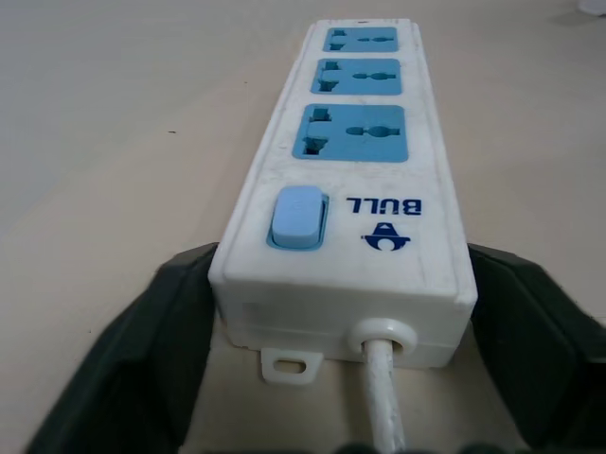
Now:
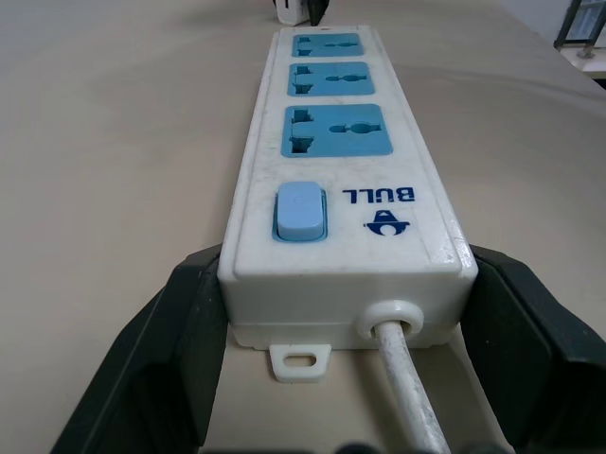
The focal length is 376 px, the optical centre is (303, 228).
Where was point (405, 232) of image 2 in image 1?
moved
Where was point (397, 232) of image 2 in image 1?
moved
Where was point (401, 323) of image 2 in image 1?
on the gripper
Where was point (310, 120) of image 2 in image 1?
moved
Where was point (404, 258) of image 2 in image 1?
moved
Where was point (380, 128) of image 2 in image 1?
moved
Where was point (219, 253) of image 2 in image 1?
on the gripper
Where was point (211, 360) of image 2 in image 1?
on the gripper
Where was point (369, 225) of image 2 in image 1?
moved
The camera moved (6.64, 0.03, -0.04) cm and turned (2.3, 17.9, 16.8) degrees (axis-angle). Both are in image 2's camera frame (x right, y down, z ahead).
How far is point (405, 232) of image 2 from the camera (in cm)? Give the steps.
In image 1: it moved, so can't triangulate
Depth ≈ 8.7 cm
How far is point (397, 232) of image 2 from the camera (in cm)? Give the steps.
In image 1: it moved, so can't triangulate
Depth ≈ 8.7 cm
